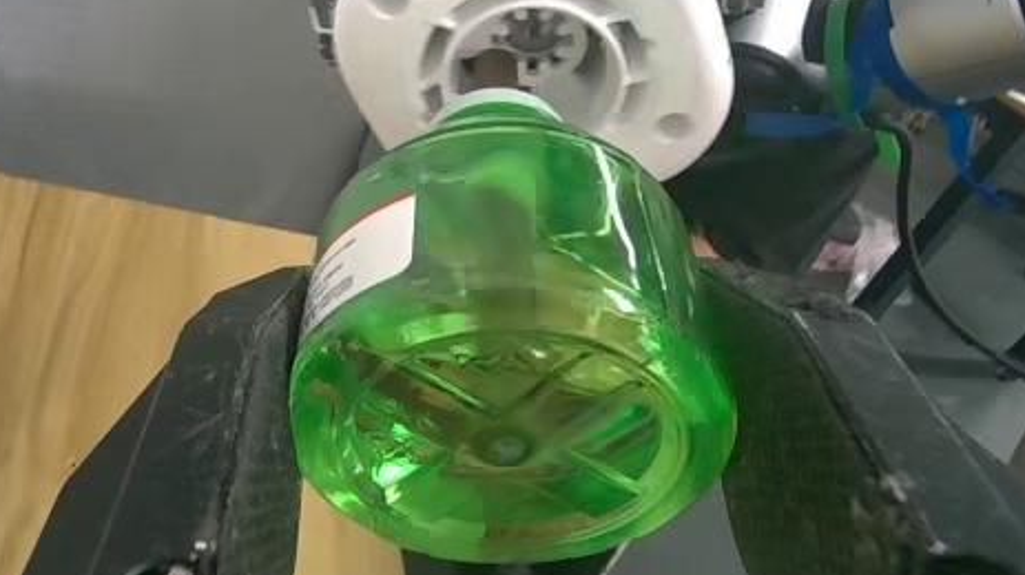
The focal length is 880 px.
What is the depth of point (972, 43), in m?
0.286
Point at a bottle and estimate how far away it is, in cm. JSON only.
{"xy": [510, 396], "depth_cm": 8.1}
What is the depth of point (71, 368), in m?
0.440
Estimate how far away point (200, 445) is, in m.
0.065
